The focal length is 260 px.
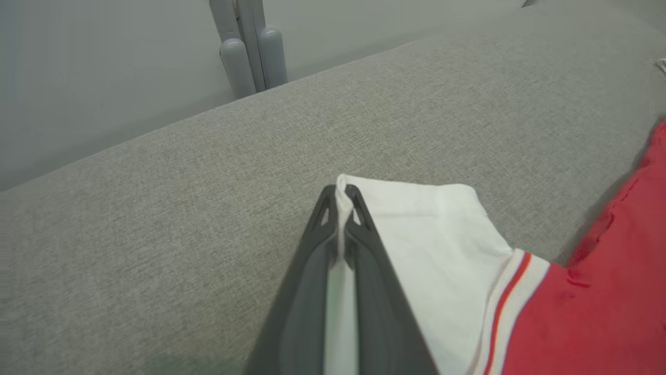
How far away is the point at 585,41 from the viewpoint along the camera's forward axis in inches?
10.75

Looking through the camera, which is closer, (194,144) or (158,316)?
(158,316)

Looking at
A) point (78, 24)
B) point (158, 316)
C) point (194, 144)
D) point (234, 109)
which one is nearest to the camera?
point (158, 316)

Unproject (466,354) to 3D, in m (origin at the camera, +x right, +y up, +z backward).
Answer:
(0.061, -0.081, -0.113)

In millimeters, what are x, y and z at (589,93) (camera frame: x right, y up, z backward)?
(233, 78, -220)

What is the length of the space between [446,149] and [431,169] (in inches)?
0.87

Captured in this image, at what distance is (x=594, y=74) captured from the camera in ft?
0.781

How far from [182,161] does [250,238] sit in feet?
0.240

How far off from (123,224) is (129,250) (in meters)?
0.017

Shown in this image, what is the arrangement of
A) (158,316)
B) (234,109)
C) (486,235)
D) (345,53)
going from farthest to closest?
(345,53) > (234,109) > (486,235) > (158,316)

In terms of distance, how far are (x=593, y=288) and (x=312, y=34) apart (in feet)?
1.654

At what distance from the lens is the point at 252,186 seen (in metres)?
0.153

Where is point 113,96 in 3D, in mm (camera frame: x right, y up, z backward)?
(-321, 119, -352)

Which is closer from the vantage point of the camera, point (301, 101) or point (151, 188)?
point (151, 188)

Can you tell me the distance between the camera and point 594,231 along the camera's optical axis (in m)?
0.147

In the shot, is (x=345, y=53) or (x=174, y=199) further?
(x=345, y=53)

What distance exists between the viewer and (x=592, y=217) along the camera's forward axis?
15.7 cm

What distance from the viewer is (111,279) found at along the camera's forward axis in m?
0.123

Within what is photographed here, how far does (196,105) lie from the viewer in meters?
0.439

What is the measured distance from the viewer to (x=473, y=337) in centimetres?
11.6

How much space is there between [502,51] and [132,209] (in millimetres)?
336

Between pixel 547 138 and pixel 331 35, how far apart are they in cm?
42.7

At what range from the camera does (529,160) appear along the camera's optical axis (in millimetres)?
174
